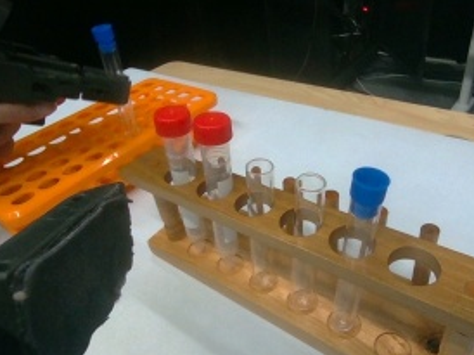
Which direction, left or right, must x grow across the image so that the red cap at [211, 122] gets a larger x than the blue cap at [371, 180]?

left

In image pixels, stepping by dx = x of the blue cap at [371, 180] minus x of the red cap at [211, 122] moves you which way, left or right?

right

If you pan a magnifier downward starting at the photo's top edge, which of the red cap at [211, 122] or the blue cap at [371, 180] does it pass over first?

the red cap

